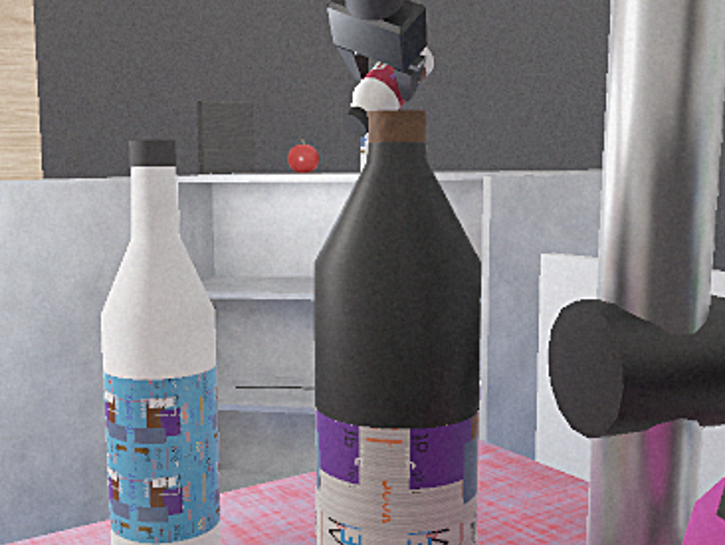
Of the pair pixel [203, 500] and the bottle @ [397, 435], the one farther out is pixel [203, 500].
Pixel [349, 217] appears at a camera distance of 0.43m.
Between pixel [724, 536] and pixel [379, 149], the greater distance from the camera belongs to pixel [379, 149].
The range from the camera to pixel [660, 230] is 0.44m.
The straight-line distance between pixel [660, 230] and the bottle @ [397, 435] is 0.17m.
